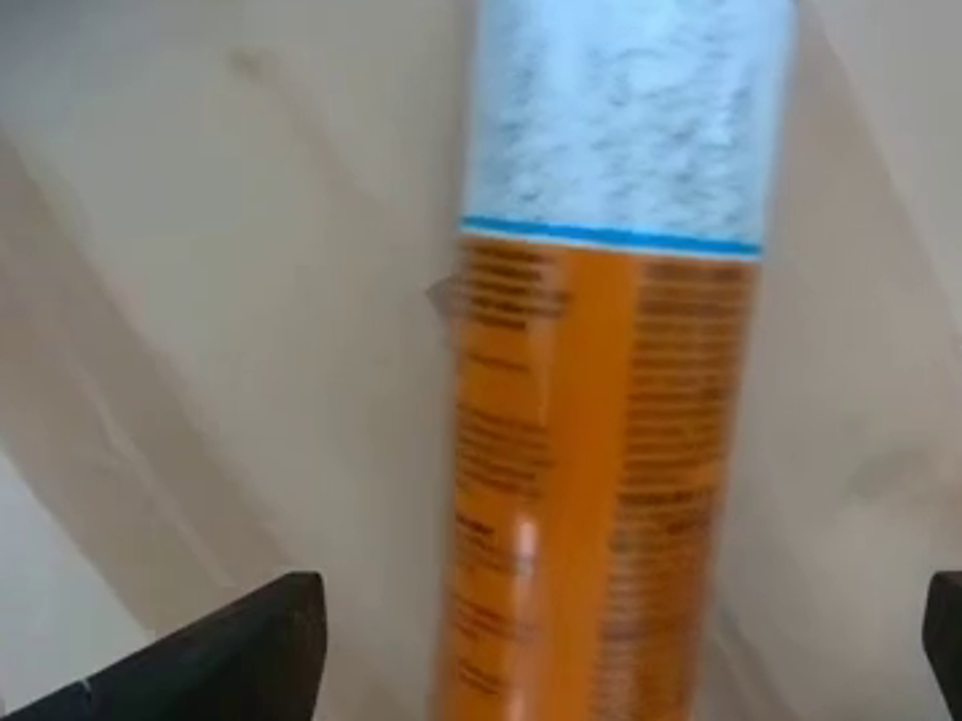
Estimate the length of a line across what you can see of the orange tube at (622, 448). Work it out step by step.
True size ~ 4.4 cm
Edges: (454, 433), (723, 458)
Apparent size = sqrt((723 - 454)**2 + (458 - 433)**2) = 270 px
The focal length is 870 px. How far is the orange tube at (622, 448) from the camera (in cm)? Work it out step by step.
Distance = focal length * true size / apparent size = 870 * 4.4 / 270 = 14.2 cm
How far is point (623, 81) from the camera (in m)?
0.117
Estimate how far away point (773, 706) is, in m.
0.198
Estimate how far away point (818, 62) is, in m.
0.161
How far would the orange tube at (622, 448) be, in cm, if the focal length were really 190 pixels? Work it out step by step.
Distance = focal length * true size / apparent size = 190 * 4.4 / 270 = 3.1 cm
